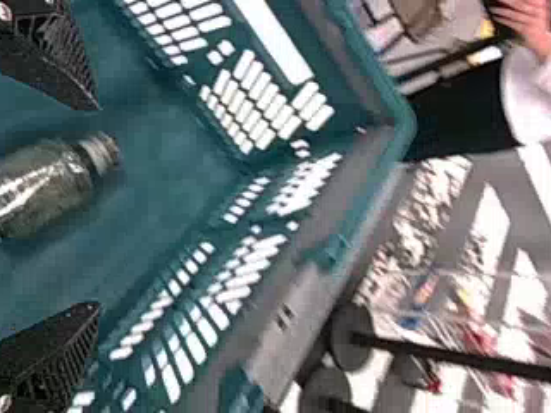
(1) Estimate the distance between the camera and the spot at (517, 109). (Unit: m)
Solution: 1.116
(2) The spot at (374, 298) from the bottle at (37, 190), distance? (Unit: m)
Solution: 1.938
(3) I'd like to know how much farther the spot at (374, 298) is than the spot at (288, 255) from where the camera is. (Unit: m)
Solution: 1.753
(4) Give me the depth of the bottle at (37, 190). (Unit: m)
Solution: 0.294
